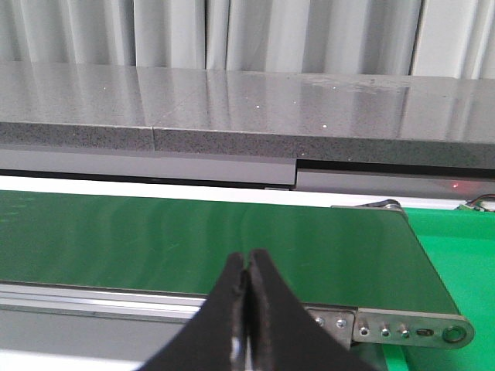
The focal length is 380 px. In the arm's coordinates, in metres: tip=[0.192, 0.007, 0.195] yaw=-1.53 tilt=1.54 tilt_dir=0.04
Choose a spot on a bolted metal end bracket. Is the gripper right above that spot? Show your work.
Bolted metal end bracket: at (410, 328)
Going straight down, the gripper lands: below the picture
Error right in the picture ≈ 0.111 m
Error up in the picture ≈ 0.116 m
Picture right, in the arm's axes = (cos(yaw), sin(yaw)) = (cos(-1.53), sin(-1.53)) = (0.041, -0.999)
Picture up, in the arm's axes = (-sin(yaw), cos(yaw)) = (0.999, 0.041)
Move = error right × picture right + error up × picture up = 0.111 × (0.041, -0.999) + 0.116 × (0.999, 0.041) = (0.120, -0.106) m
New position = tip + move = (0.192, 0.007) + (0.120, -0.106) = (0.312, -0.099) m
Length of the move = √(0.120² + (-0.106)²) = 0.160 m
Lined up (within 0.02 m)? 0.160 ≥ 0.02, so no
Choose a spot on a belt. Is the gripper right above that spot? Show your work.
Belt: at (194, 233)
Going straight down, the gripper lands: below the picture
Error right in the picture ≈ -0.054 m
Error up in the picture ≈ 0.218 m
Picture right, in the arm's axes = (cos(yaw), sin(yaw)) = (cos(-1.53), sin(-1.53)) = (0.041, -0.999)
Picture up, in the arm's axes = (-sin(yaw), cos(yaw)) = (0.999, 0.041)
Move = error right × picture right + error up × picture up = -0.054 × (0.041, -0.999) + 0.218 × (0.999, 0.041) = (0.216, 0.063) m
New position = tip + move = (0.192, 0.007) + (0.216, 0.063) = (0.408, 0.070) m
Length of the move = √(0.216² + 0.063²) = 0.225 m
Lined up (within 0.02 m)? 0.225 ≥ 0.02, so no
